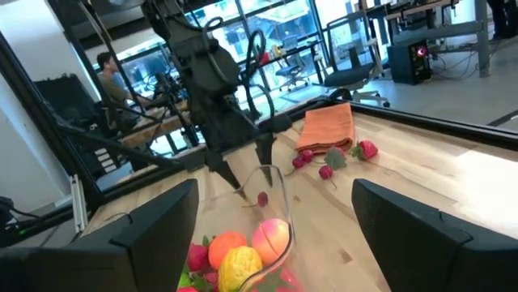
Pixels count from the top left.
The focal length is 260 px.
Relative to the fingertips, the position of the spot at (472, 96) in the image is higher.
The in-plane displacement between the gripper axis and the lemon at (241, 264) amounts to 3 cm to the left and 15 cm down.
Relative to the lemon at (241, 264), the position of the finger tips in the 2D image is higher.
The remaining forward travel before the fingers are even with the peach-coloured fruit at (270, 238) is 15 cm.
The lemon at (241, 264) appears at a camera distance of 27 cm.
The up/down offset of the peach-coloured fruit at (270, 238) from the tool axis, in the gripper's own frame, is 15 cm down.
